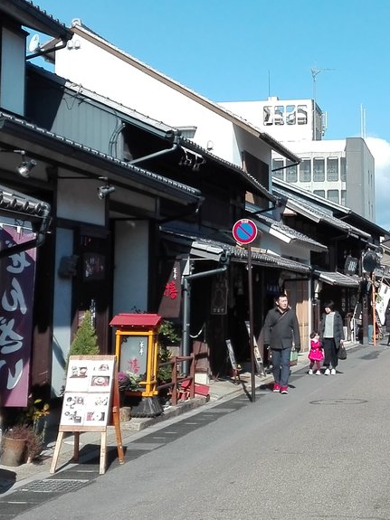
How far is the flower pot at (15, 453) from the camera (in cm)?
960.9
